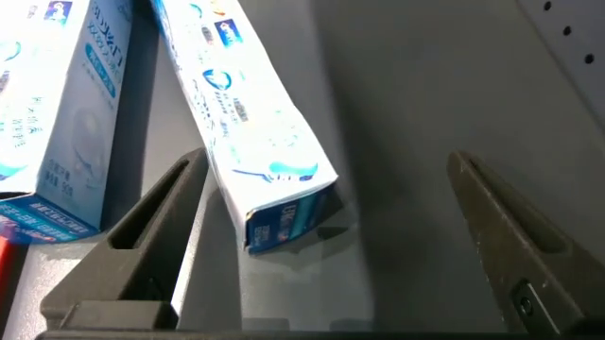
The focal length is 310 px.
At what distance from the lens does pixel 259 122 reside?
114 mm

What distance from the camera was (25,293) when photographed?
0.12 metres

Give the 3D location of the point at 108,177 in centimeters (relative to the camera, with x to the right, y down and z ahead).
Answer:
(-8.9, 0.3, 14.2)

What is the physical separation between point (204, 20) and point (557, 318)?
158 millimetres

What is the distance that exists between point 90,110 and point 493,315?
0.18 metres

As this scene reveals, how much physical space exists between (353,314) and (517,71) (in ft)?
0.58

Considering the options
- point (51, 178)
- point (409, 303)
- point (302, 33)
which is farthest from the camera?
point (302, 33)

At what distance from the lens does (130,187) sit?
141mm

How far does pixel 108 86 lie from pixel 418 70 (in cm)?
16.8

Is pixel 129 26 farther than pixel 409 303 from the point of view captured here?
Yes

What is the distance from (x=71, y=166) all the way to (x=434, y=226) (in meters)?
0.15

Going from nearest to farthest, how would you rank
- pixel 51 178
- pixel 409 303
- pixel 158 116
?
pixel 51 178 → pixel 409 303 → pixel 158 116

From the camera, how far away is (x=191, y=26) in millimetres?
136

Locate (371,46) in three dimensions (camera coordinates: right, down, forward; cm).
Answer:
(4.4, -7.8, 19.6)

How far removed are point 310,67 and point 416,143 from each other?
7.6 centimetres

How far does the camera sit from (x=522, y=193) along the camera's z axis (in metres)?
0.15

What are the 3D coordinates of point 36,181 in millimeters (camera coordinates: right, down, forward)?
(-83, 4, 97)

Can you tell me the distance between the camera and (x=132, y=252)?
7.7cm

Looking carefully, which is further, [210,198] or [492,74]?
[492,74]

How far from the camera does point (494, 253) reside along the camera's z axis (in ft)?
0.30

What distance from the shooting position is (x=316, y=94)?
0.17 meters

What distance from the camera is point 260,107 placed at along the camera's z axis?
117 mm

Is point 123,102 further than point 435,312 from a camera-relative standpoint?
Yes
